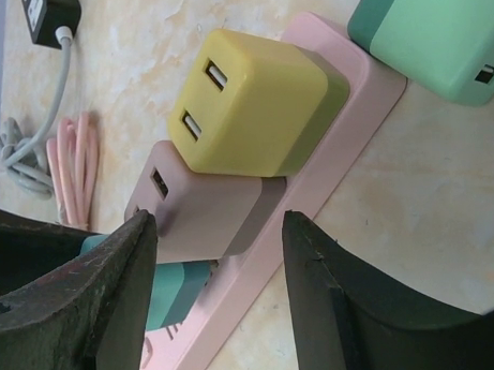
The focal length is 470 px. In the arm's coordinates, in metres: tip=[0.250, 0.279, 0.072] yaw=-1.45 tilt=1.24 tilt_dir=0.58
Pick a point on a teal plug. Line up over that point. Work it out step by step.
Teal plug: at (182, 277)
Spot straight below the gripper: (340, 219)
Gap right in the picture ≈ -0.034 m
Gap up in the picture ≈ -0.022 m
Picture right, in the arm's axes = (cos(yaw), sin(yaw)) = (cos(-1.45), sin(-1.45)) = (0.121, -0.993)
Picture up, in the arm's axes = (-sin(yaw), cos(yaw)) = (0.993, 0.121)
Move = gap right × picture right + gap up × picture up = -0.034 × (0.121, -0.993) + (-0.022) × (0.993, 0.121) = (-0.026, 0.031) m
Target = tip + move = (0.250, 0.279) + (-0.026, 0.031) = (0.224, 0.310) m
Length of the move = √((-0.026)² + 0.031²) = 0.040 m
Lined up before the move (within 0.02 m)? 0.040 ≥ 0.02, so no
